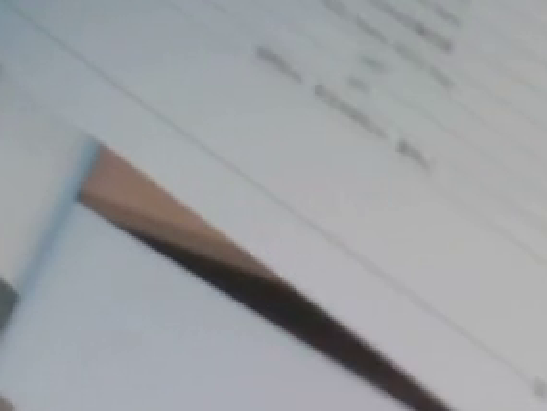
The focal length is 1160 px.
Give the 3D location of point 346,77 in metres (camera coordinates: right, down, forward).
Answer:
(0.015, -0.027, 0.242)

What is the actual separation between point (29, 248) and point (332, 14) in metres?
0.10

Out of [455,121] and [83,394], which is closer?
[455,121]

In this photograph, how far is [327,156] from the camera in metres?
0.24

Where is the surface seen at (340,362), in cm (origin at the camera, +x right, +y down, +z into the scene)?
(1.4, 3.3, 24.9)

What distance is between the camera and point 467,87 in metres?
0.24

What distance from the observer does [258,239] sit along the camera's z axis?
9.78 inches

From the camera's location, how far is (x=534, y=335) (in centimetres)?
23.3

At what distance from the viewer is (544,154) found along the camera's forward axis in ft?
0.77

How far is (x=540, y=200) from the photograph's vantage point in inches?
9.19

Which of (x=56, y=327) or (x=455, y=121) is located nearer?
(x=455, y=121)

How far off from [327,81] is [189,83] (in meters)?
0.03

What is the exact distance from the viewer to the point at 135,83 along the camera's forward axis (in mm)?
255

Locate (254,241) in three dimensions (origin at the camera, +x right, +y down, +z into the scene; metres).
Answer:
(-0.004, 0.008, 0.249)

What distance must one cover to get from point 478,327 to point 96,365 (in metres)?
0.09

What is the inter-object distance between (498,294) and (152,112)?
3.28 inches

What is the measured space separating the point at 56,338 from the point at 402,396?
82 mm

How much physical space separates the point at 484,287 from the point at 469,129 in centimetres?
3.2

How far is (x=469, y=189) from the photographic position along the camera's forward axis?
23.7cm

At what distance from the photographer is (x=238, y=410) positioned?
25.7 centimetres
